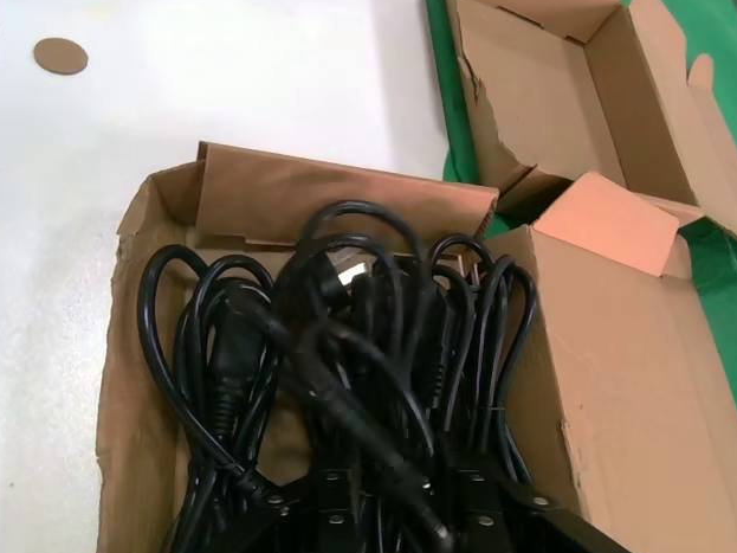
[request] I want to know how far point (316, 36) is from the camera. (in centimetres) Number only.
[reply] 35.1
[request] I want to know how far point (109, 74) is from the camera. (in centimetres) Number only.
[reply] 27.4
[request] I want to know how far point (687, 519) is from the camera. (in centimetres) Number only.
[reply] 29.5
